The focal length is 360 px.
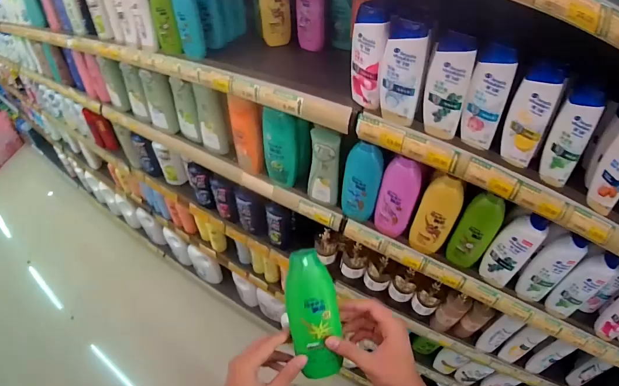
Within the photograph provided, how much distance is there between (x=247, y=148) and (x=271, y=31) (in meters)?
0.26

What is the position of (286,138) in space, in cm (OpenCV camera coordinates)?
(-4.7, -11.2, 72.8)

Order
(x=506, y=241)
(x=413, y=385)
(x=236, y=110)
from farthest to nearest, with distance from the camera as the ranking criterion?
(x=236, y=110) > (x=506, y=241) > (x=413, y=385)

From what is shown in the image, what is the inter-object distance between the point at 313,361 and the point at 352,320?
0.07 meters

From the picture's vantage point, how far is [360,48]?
0.49 m

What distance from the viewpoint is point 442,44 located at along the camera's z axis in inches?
17.08

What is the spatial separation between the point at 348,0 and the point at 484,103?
34.2 cm

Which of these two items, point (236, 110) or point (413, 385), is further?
point (236, 110)

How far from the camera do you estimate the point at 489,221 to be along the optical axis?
23.45 inches

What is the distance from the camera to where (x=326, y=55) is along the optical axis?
0.72m

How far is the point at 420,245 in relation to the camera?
2.273 ft

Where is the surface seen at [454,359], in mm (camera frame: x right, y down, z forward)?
(510, 557, 1054)

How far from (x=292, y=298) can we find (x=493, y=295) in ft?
1.60

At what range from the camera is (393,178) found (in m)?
0.64

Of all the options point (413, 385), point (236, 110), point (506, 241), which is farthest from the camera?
point (236, 110)

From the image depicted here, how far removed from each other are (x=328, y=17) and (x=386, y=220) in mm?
417

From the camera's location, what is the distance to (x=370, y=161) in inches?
25.33

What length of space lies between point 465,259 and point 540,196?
25.0 centimetres

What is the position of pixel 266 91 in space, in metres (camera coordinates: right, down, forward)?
(-0.072, -0.178, 0.609)

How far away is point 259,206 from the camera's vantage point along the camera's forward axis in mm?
968

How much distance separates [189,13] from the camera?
0.59m

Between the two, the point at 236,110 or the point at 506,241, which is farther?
the point at 236,110
